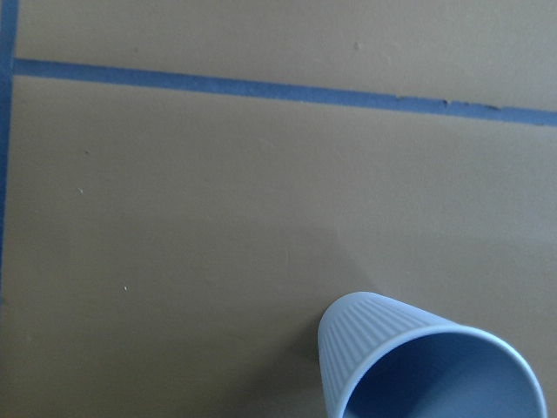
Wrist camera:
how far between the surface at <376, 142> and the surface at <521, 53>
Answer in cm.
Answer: 11.2 cm
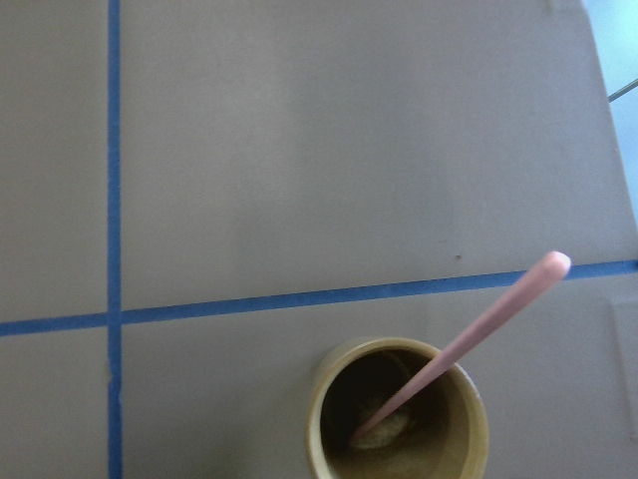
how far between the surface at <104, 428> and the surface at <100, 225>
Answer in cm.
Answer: 14.8 cm
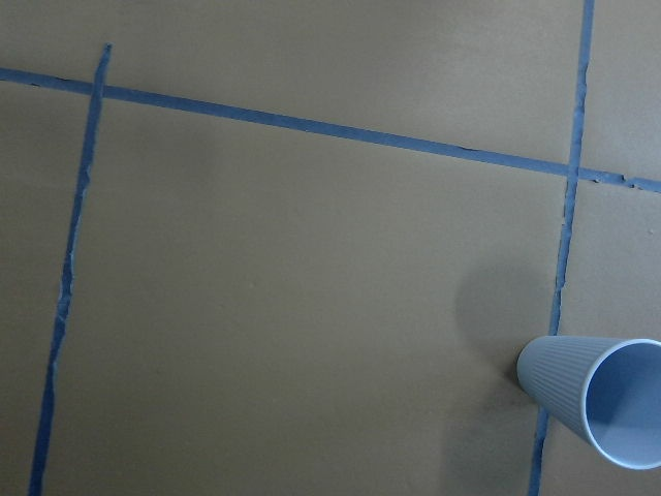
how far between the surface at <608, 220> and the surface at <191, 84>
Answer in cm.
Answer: 37.4 cm
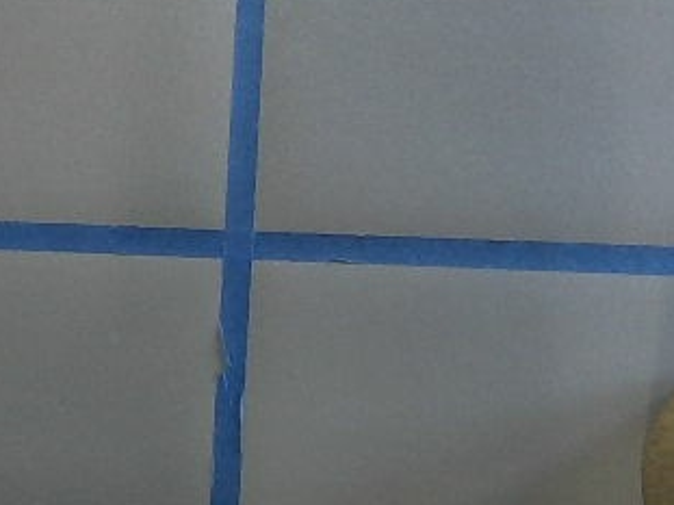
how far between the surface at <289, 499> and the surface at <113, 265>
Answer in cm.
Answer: 10.1 cm
